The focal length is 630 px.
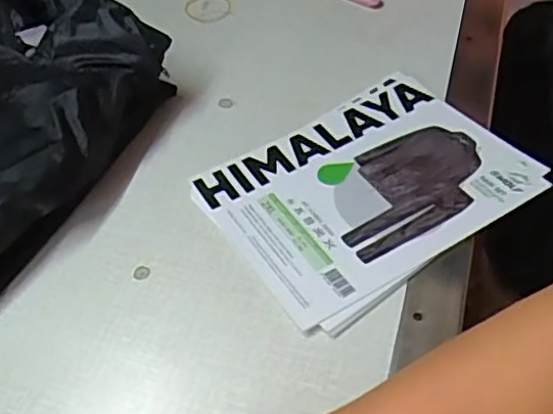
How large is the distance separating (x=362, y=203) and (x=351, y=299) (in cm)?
10.9

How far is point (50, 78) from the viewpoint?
0.65m

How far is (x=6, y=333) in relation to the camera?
1.772ft

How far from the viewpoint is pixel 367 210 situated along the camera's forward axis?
23.92 inches

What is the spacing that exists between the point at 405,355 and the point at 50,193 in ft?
1.15

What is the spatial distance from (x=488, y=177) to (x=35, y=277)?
443 mm

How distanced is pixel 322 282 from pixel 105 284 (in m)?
0.20

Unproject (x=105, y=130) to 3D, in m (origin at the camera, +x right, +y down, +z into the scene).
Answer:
(-0.171, -0.075, 0.636)

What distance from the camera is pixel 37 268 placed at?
58.4 cm

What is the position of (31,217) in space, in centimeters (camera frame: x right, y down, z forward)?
(-22.1, 1.0, 56.4)

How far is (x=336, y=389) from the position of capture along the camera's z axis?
1.627 ft

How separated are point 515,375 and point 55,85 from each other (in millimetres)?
495

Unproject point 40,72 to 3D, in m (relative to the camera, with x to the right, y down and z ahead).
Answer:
(-0.242, -0.136, 0.655)

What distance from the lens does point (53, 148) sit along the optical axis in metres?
0.59

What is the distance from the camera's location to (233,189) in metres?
0.63

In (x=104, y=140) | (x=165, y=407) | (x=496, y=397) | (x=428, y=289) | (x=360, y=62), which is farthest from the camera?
(x=360, y=62)

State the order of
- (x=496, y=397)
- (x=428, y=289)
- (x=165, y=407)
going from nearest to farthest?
(x=496, y=397)
(x=165, y=407)
(x=428, y=289)

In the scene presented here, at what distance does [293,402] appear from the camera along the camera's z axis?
488 mm

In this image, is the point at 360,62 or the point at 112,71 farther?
the point at 360,62

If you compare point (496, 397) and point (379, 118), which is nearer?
point (496, 397)

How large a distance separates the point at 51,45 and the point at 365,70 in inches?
18.42

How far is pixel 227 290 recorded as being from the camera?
56.1cm

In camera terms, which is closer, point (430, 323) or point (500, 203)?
point (430, 323)
